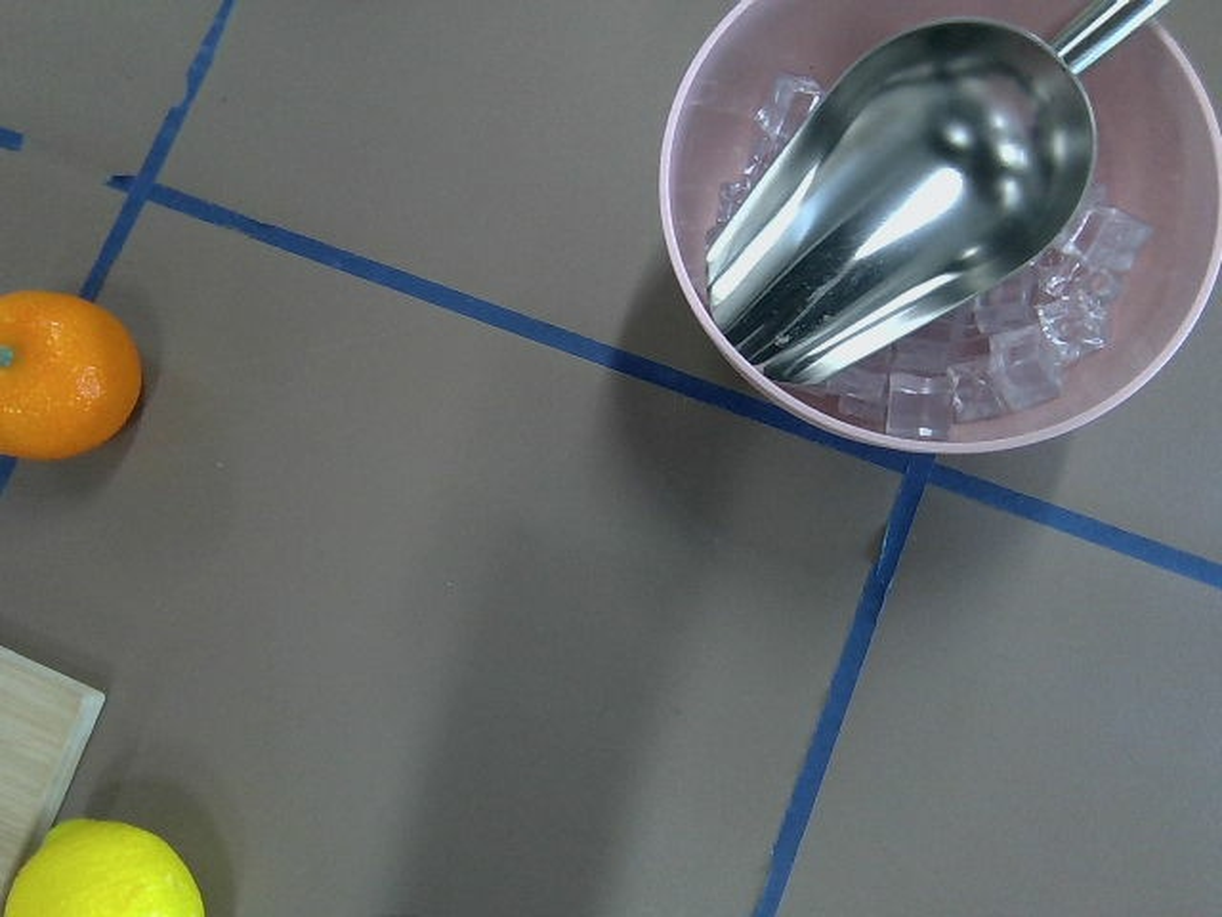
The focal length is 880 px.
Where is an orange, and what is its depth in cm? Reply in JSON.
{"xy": [69, 362], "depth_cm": 38.3}
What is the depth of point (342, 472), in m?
0.414
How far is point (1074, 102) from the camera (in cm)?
31.2
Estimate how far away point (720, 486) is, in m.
0.400
